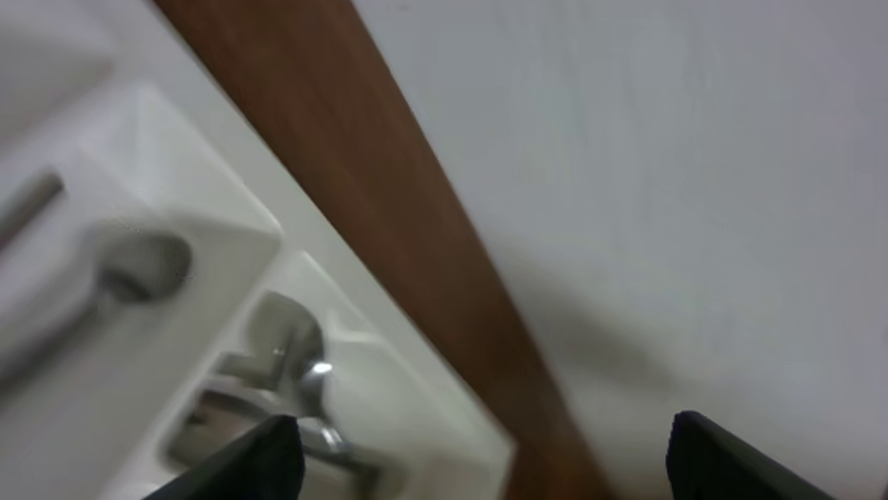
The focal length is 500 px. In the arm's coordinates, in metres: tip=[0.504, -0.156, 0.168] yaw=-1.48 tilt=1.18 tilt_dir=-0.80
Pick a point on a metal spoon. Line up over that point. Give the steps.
Metal spoon: at (143, 262)
Going straight down, the gripper lands at: (76, 392)
Gap right in the image ≈ 0.019 m
Gap up in the image ≈ 0.048 m
Image right, in the arm's axes = (cos(yaw), sin(yaw)) = (cos(-1.48), sin(-1.48)) = (0.091, -0.996)
Image up, in the arm's axes = (-sin(yaw), cos(yaw)) = (0.996, 0.091)
Move = gap right * image right + gap up * image up = 0.019 * (0.091, -0.996) + 0.048 * (0.996, 0.091) = (0.050, -0.015) m
Target = tip + move = (0.504, -0.156) + (0.050, -0.015) = (0.554, -0.171) m
Distance to move = sqrt(0.050^2 + (-0.015)^2) = 0.052 m
Lined up before the move (within 0.02 m)? 0.052 >= 0.02, so no
